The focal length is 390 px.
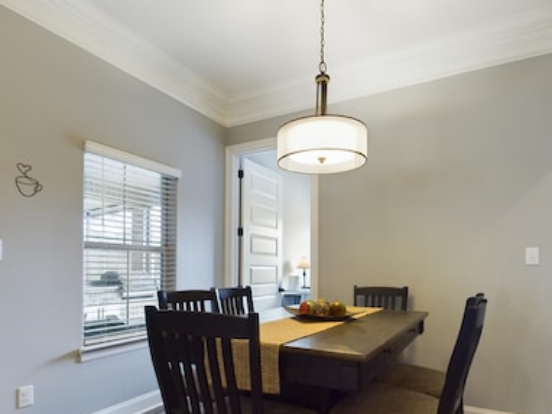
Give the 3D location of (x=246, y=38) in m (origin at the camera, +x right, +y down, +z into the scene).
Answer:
(-0.22, -1.20, 3.00)

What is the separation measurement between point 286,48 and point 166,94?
104 cm

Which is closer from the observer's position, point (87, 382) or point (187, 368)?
point (187, 368)

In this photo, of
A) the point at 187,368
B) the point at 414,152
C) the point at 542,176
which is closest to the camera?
the point at 187,368

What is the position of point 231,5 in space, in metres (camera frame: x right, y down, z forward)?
(-0.28, -1.26, 2.65)

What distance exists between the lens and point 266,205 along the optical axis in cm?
438

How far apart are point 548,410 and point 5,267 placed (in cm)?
342

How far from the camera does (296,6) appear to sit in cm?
264

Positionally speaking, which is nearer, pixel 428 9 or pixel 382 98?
pixel 428 9

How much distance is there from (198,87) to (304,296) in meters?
2.94

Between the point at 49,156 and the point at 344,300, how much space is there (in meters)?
2.36

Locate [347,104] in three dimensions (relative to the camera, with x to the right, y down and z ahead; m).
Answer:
(0.61, -0.84, 3.42)

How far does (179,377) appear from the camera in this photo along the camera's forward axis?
1.24 meters

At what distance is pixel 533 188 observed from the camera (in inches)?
102

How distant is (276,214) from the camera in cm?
458

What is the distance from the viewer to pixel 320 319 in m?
2.06

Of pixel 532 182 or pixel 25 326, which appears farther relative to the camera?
pixel 532 182

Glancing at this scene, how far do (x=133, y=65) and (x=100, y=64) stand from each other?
10.8 inches

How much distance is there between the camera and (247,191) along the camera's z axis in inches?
160

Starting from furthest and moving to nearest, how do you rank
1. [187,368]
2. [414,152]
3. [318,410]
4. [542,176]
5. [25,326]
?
1. [414,152]
2. [542,176]
3. [25,326]
4. [318,410]
5. [187,368]

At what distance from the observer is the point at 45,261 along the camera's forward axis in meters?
2.30

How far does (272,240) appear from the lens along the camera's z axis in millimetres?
4439

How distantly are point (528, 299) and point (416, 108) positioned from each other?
160 cm
